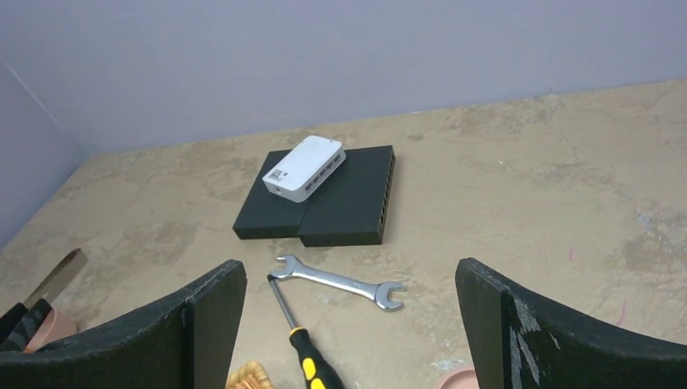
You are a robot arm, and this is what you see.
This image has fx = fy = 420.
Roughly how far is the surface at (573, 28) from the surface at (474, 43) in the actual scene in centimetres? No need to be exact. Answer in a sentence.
distance from the surface at (573, 28) to the surface at (474, 43) is roughly 13 centimetres
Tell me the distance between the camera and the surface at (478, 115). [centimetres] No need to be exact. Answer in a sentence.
The surface at (478, 115) has a depth from the camera of 62 centimetres.
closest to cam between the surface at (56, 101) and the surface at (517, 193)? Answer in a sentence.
Looking at the surface at (56, 101) and the surface at (517, 193), the camera sits closer to the surface at (517, 193).
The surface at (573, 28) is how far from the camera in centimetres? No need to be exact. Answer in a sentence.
From the lens, the surface at (573, 28) is about 54 centimetres away.
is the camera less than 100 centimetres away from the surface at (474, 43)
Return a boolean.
True
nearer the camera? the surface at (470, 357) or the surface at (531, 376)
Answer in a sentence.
The surface at (470, 357) and the surface at (531, 376) differ in depth, and the closer of them is the surface at (531, 376).
